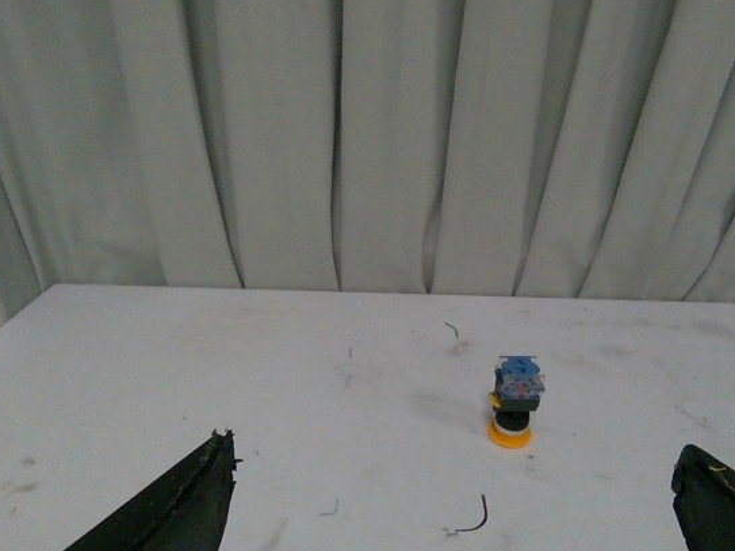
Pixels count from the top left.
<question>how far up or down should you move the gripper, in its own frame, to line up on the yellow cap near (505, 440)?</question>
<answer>25.0 cm down</answer>
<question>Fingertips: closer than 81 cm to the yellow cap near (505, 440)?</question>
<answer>yes</answer>
